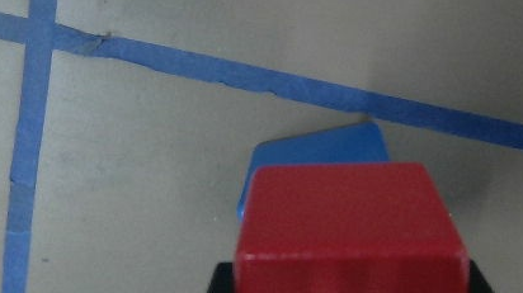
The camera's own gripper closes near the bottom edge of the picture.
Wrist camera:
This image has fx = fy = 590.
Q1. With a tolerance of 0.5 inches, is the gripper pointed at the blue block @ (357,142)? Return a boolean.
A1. false

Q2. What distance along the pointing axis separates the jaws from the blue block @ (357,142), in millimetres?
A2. It's 50 millimetres.

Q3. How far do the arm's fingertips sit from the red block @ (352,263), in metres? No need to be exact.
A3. Estimated at 0.04 metres.

